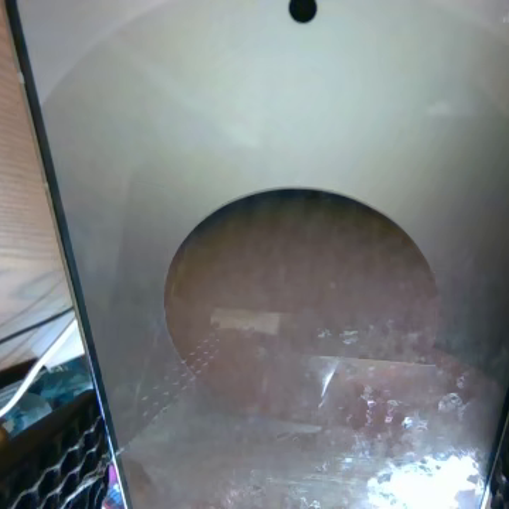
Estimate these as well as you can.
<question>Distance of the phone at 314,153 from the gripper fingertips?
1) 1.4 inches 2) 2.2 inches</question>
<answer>2)</answer>
